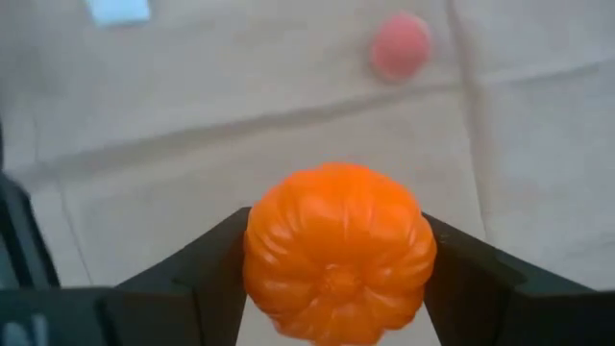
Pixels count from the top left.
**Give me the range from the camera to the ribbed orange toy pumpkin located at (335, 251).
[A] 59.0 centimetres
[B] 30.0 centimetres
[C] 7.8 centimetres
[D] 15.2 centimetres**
[C] 7.8 centimetres

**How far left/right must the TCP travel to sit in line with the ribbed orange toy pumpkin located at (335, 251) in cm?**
0.3 centimetres to the left

